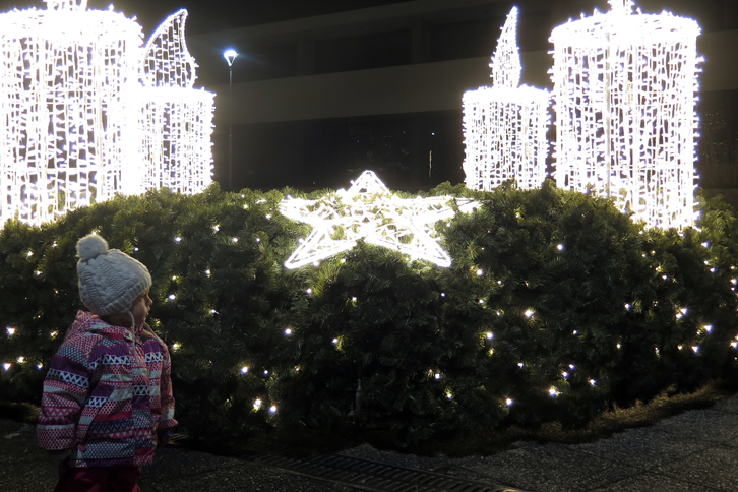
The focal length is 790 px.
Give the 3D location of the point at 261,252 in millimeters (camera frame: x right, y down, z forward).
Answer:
(-747, 45, 5496)

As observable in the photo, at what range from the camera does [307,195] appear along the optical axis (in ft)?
23.6

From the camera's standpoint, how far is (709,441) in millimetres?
5370

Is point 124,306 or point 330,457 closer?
point 124,306

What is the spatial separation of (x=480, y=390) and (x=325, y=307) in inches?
46.8

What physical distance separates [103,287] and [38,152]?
4208 mm

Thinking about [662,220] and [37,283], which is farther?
[662,220]

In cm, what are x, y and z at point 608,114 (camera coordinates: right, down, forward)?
(216, -119, 708)

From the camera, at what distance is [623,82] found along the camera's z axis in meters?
7.04

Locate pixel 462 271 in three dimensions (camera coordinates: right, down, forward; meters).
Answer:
(0.64, 0.18, 5.41)

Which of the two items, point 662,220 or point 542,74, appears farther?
point 542,74

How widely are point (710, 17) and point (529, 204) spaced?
23.8 m

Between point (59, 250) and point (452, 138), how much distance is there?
2686cm

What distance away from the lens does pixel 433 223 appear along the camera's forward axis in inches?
229

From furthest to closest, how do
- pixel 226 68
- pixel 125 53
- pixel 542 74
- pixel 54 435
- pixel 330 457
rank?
pixel 226 68 > pixel 542 74 > pixel 125 53 > pixel 330 457 > pixel 54 435

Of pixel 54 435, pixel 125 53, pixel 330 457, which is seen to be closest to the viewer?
pixel 54 435

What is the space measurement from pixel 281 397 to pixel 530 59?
25392mm

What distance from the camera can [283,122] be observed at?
3534 cm

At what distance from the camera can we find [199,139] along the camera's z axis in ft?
44.0

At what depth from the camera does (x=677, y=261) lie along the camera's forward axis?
6407 mm

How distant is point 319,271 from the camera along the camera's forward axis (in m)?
5.42

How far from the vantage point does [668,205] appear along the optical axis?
707 centimetres

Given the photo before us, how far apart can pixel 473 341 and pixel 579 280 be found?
0.97 metres
